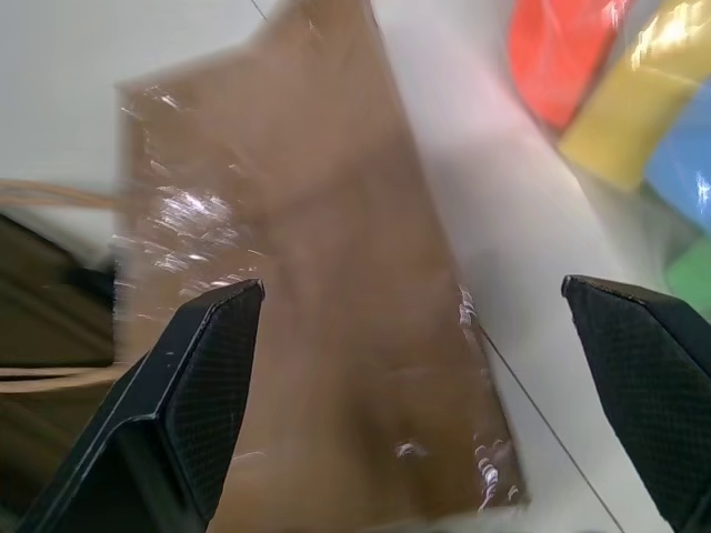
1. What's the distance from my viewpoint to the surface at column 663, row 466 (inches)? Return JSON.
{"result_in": 2.8}
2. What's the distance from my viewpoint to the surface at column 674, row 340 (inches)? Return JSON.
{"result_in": 2.7}
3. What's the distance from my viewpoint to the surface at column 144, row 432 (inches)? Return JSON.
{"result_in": 2.3}
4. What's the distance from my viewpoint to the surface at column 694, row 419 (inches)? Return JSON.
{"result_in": 2.6}
